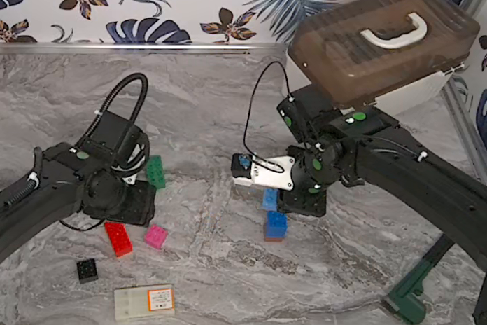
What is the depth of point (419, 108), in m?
1.122
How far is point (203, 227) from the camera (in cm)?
95.6
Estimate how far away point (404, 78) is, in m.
1.012
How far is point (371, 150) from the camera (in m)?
0.593
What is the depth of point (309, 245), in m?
0.934
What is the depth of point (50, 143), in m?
1.074
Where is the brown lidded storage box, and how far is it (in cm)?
(356, 50), 94.4 cm
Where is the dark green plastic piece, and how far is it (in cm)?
(405, 298), 85.7 cm
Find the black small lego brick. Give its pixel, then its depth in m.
(87, 270), 0.885 m
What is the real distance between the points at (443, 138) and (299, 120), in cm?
53.8
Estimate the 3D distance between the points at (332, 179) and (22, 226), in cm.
41.8
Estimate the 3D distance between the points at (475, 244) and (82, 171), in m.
0.418
